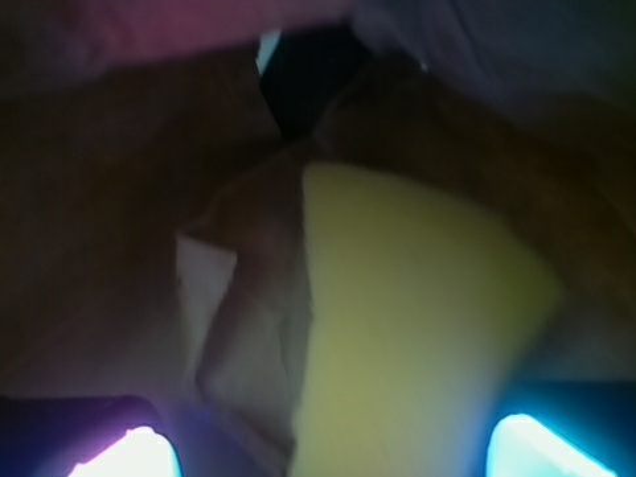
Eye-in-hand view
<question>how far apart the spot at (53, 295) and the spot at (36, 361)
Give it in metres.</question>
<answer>~0.014m.</answer>
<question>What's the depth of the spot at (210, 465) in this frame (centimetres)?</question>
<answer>~7.8cm.</answer>
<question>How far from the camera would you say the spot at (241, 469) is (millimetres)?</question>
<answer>~78mm.</answer>
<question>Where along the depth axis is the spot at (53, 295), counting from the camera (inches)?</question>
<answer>~3.6in.</answer>
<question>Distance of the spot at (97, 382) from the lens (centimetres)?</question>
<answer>~8.6cm.</answer>
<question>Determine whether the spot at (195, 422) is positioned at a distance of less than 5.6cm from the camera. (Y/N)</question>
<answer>N.</answer>
